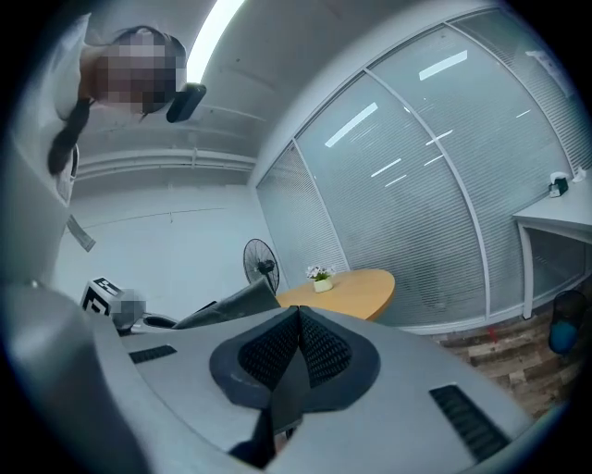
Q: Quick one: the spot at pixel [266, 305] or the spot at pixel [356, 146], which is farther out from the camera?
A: The spot at pixel [356, 146].
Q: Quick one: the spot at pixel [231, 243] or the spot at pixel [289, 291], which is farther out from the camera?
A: The spot at pixel [231, 243].
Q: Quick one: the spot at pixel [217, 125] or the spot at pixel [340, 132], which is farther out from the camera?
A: The spot at pixel [217, 125].
